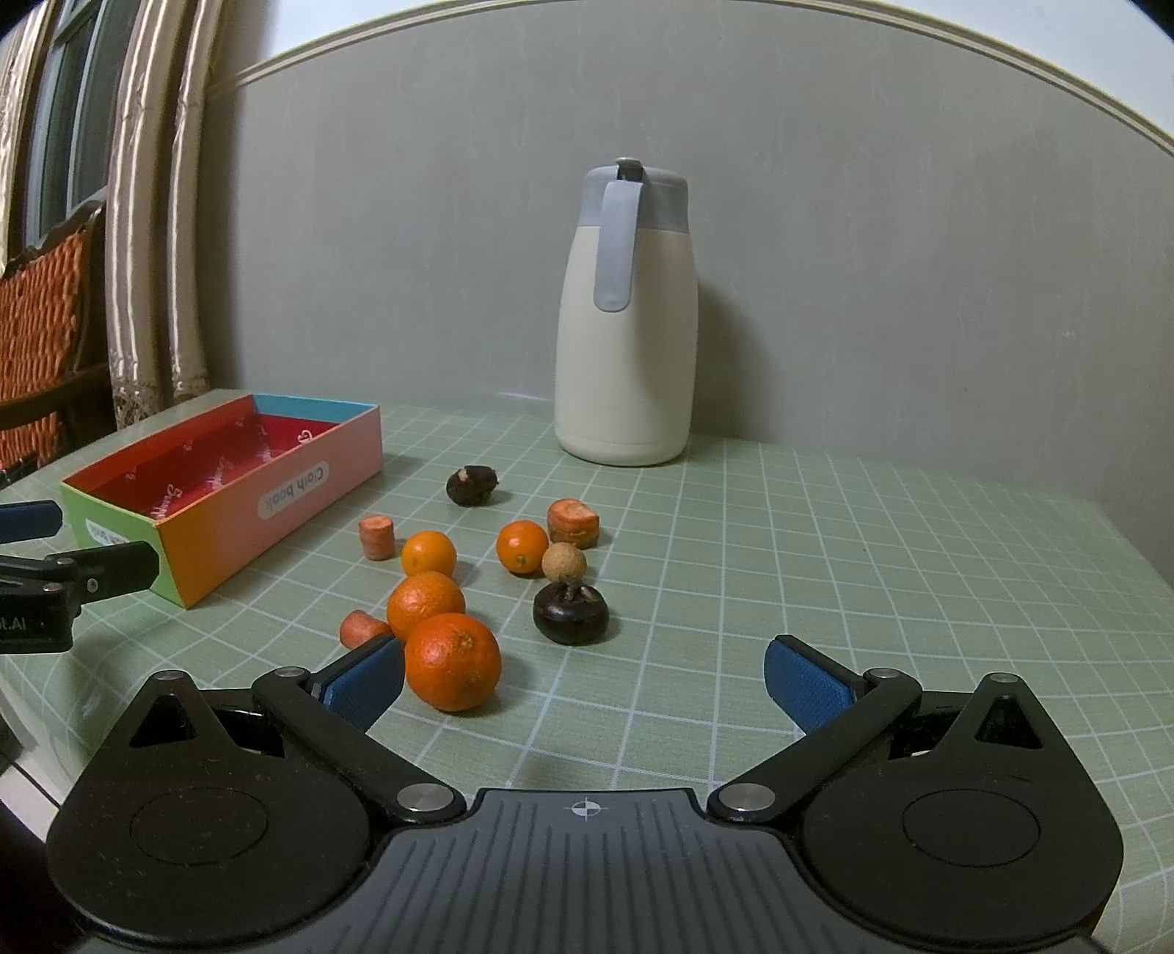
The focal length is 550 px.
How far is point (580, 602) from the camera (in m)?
0.270
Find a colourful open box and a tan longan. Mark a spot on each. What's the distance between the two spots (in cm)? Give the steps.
Colourful open box: at (219, 514), depth ≈ 28.1 cm
Tan longan: at (562, 563), depth ≈ 30.7 cm
Difference across the image ≈ 21.1 cm
Depth difference = 30.7 - 28.1 = 2.6 cm
Straight-line distance = sqrt(difference across the image^2 + depth difference^2) = sqrt(21.1^2 + 2.6^2) = 21.3 cm
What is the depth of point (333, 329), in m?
0.693
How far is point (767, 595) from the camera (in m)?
0.314
